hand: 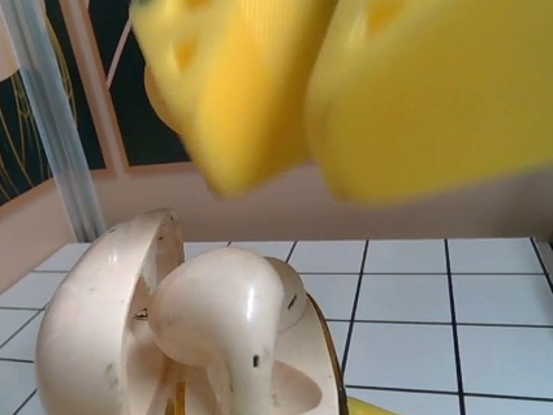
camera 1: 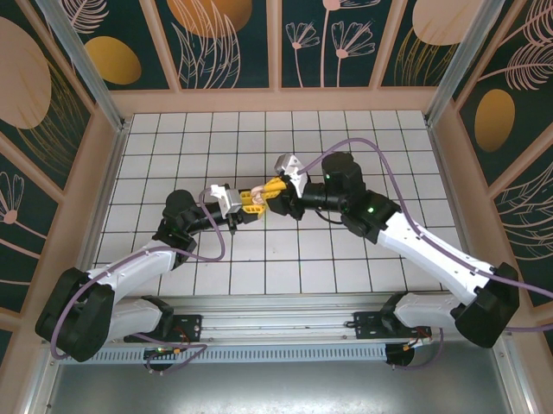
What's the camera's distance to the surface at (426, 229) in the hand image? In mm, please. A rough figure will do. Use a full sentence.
Relative to the camera, the surface at (426, 229) in the hand image sits at a depth of 751 mm.
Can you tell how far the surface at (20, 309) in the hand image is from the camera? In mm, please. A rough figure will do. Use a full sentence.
The distance from the camera to the surface at (20, 309) in the hand image is 655 mm.
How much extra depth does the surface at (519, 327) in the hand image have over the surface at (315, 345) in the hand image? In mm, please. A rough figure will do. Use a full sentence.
Compared with the surface at (315, 345) in the hand image, the surface at (519, 327) in the hand image is farther from the lens by 413 mm.
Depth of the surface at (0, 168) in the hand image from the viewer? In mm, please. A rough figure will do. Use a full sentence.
The depth of the surface at (0, 168) in the hand image is 722 mm.
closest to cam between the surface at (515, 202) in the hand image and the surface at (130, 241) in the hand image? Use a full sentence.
Depth-wise, of the surface at (515, 202) in the hand image and the surface at (130, 241) in the hand image, the nearer is the surface at (130, 241) in the hand image.
